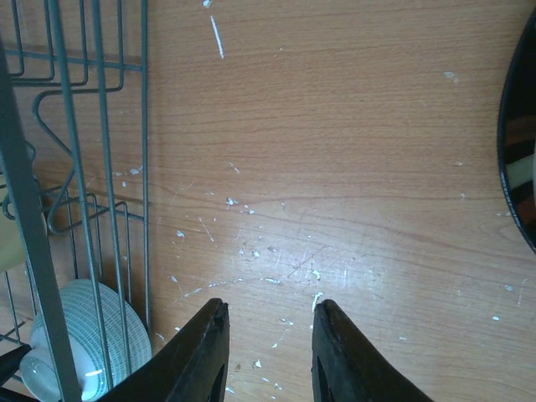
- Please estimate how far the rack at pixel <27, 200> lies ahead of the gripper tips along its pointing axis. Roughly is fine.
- Roughly 4 centimeters
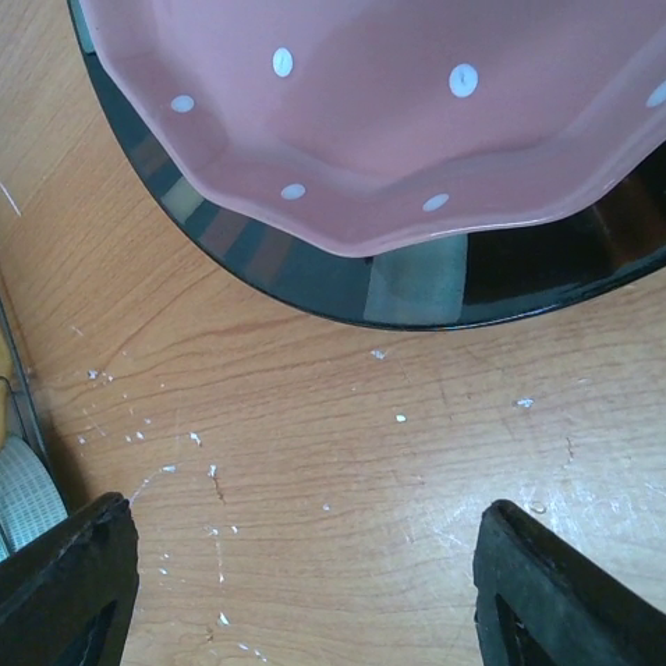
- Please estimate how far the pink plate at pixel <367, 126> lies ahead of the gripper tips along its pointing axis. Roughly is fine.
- Roughly 7 centimeters
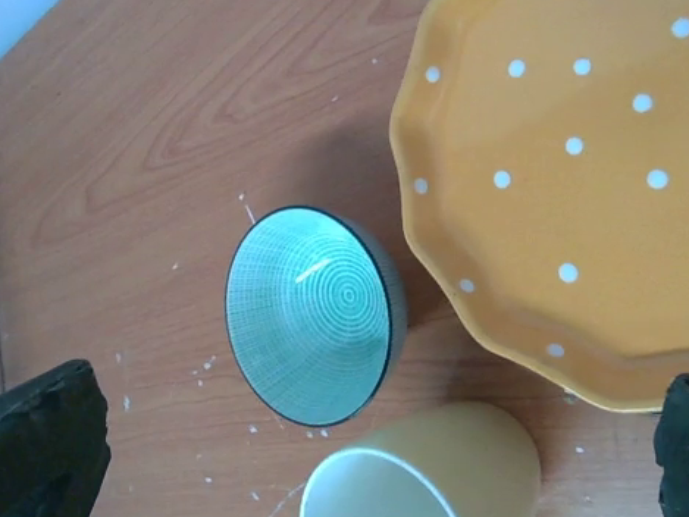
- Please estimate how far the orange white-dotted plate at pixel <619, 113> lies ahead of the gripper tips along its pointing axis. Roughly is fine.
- Roughly 13 centimeters
